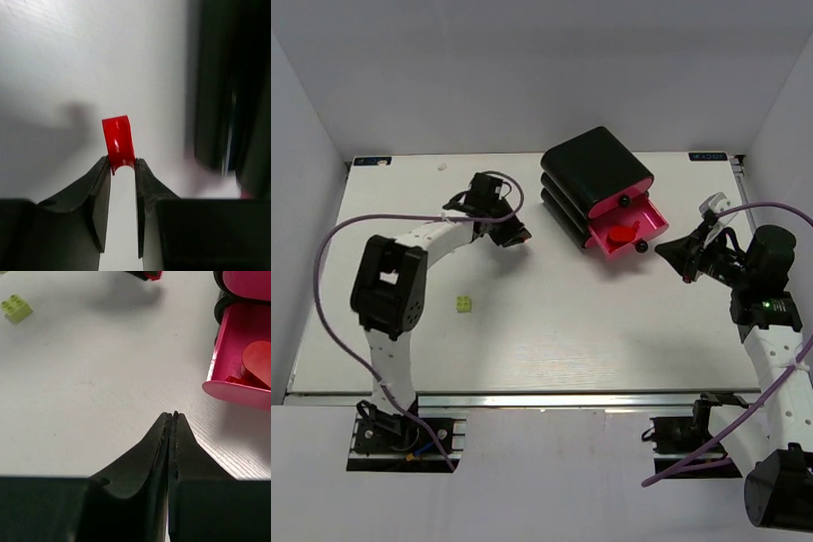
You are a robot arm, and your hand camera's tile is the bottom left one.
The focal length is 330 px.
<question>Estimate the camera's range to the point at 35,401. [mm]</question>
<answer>Approx. 465 mm.</answer>
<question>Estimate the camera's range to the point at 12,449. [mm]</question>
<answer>Approx. 442 mm.</answer>
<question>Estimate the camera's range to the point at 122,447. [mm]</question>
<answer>Approx. 410 mm.</answer>
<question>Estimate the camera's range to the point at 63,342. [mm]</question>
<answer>Approx. 499 mm.</answer>
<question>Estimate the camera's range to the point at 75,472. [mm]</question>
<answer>Approx. 410 mm.</answer>
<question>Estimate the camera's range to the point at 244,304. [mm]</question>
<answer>Approx. 336 mm.</answer>
